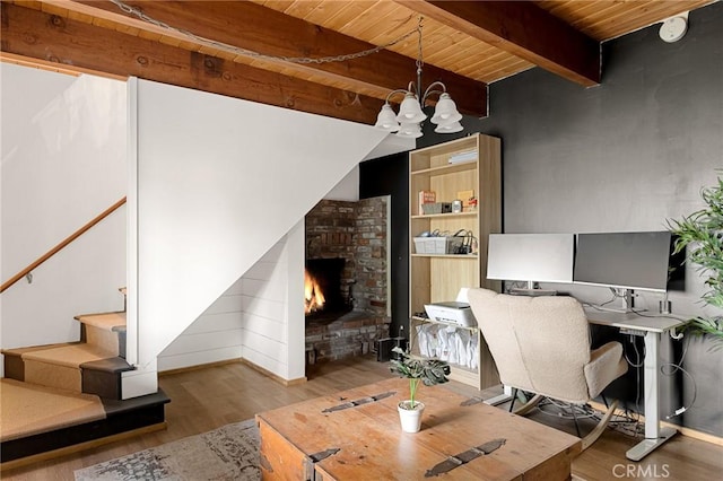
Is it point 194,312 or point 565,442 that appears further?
point 194,312

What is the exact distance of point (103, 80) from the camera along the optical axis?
3980 mm

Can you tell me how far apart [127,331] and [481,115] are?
355cm

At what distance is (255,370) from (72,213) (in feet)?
7.30

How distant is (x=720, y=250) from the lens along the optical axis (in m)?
2.38

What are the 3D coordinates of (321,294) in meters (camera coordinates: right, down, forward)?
(-0.50, 0.67, 5.18)

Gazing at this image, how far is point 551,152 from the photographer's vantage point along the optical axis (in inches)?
138

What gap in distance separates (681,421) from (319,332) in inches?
121

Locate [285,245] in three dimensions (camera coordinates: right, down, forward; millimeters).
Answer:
(-698, 47, 3828)

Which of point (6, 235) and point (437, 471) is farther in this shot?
point (6, 235)

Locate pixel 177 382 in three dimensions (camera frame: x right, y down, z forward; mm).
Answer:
(-1714, 1324, 3902)

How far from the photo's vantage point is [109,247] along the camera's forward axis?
383 centimetres

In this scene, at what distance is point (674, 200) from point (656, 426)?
146cm

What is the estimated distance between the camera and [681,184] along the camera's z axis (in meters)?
2.78

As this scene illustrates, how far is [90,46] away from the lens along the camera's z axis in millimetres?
2742

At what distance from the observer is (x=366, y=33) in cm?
294

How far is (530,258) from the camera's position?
11.3ft

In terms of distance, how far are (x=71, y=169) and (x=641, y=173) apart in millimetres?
4627

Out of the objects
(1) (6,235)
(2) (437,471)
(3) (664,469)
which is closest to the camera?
(2) (437,471)

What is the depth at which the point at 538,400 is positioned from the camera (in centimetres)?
314

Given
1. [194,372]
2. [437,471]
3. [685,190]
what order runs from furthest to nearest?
[194,372], [685,190], [437,471]

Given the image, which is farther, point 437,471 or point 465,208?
point 465,208

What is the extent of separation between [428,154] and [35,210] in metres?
3.62
